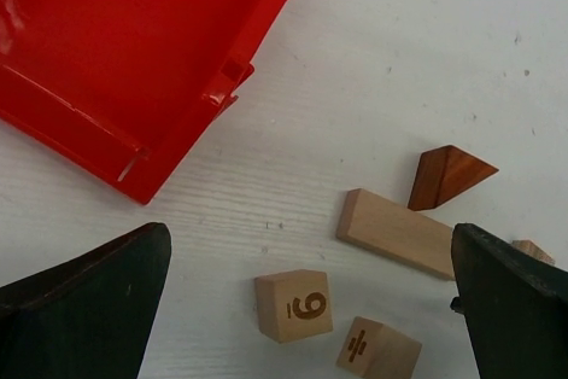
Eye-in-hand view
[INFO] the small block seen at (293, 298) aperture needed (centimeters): 4
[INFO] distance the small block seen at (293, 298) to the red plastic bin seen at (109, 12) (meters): 0.17
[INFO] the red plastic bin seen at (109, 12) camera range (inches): 9
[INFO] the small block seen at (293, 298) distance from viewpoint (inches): 9
